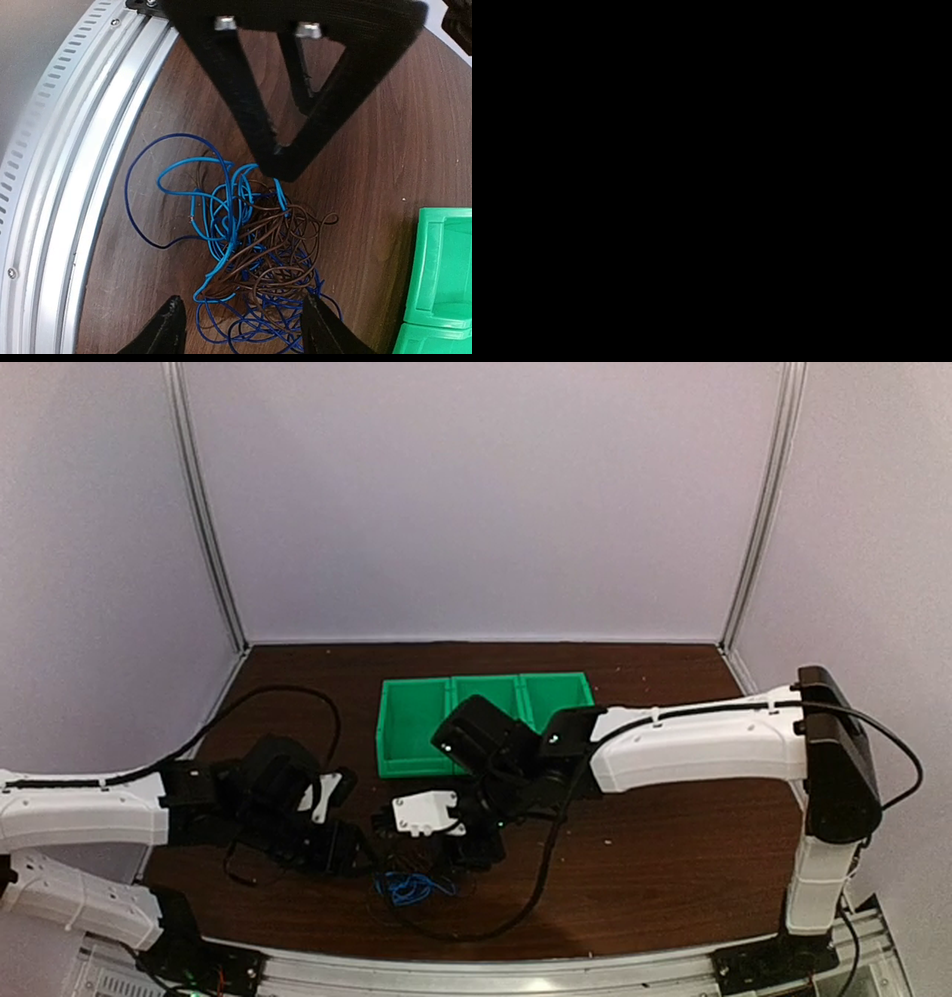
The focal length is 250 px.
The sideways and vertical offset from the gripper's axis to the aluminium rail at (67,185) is 152 mm left and 6 mm up.
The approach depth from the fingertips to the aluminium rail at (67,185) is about 101 mm.
